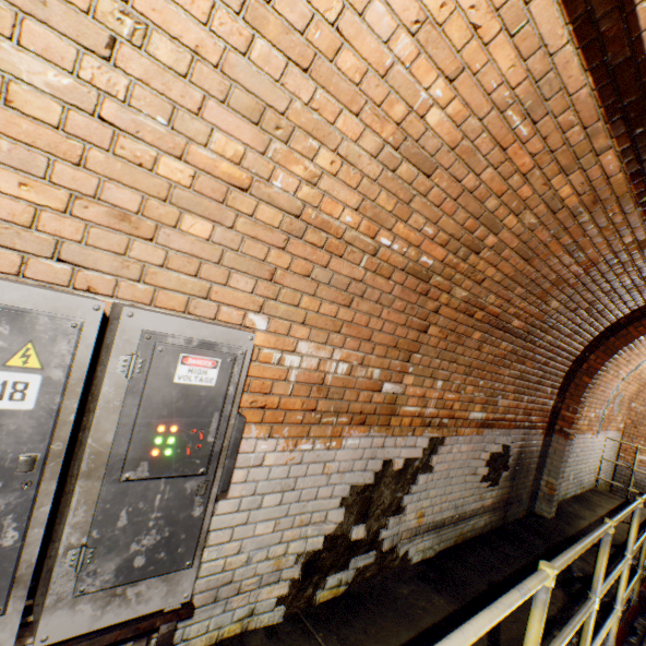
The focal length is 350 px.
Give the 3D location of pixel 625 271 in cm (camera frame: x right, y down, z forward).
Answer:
(327, -56, 375)

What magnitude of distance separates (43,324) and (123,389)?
36 centimetres

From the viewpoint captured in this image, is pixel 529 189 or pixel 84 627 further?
pixel 529 189

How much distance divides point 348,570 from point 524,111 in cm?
343

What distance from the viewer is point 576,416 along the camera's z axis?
5608mm

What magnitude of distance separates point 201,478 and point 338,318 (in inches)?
48.2

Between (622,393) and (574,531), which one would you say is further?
(622,393)

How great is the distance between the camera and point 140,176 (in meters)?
1.42

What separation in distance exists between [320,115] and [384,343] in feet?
5.31

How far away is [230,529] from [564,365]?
5.20 m

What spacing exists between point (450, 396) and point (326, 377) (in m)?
1.68

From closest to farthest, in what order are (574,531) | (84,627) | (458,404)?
1. (84,627)
2. (458,404)
3. (574,531)

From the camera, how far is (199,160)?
4.91 ft

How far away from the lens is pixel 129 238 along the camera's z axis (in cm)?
149

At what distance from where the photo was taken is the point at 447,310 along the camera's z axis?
2973 millimetres

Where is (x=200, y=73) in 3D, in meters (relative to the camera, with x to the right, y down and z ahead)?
(-0.47, -0.95, 1.33)

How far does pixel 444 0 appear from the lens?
139cm

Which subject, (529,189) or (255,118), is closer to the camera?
(255,118)

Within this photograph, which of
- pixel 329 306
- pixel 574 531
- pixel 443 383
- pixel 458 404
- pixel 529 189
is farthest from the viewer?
pixel 574 531

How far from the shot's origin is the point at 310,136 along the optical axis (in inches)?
64.6

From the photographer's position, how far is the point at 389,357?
274 centimetres

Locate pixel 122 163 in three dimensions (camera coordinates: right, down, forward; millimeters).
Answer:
(-784, -626, 1370)

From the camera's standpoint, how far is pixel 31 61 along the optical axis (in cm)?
112
